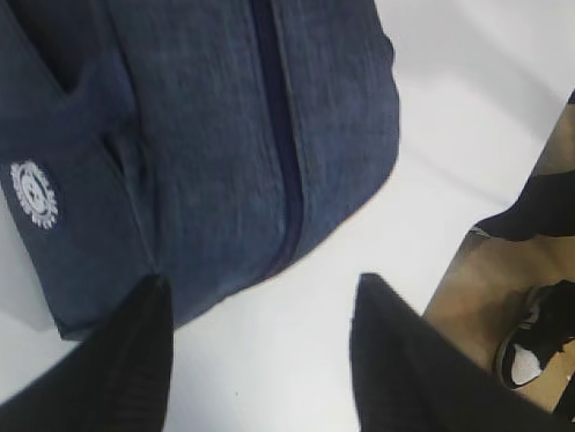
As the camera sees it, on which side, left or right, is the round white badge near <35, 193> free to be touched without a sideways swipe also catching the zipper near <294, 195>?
left

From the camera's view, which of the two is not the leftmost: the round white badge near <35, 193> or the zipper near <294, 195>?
the zipper

